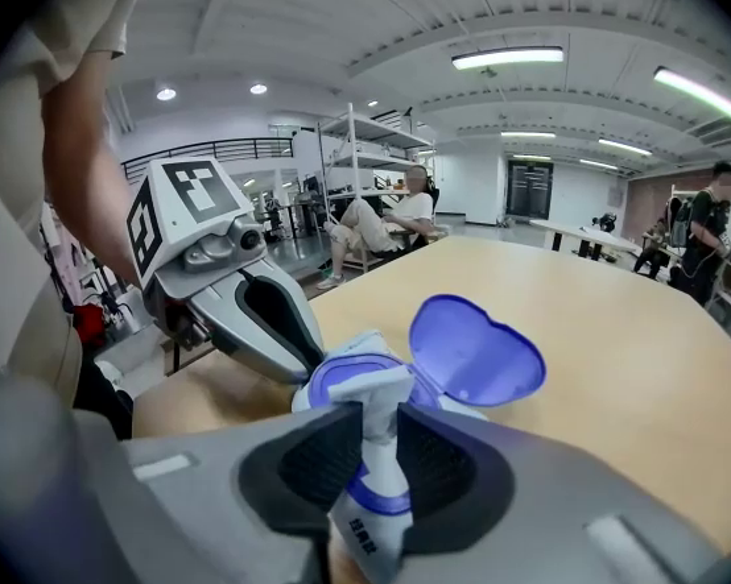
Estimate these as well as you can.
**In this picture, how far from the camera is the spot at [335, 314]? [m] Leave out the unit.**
0.316

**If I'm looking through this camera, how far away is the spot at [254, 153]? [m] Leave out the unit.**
6.300

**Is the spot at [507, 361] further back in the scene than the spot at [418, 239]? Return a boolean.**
false

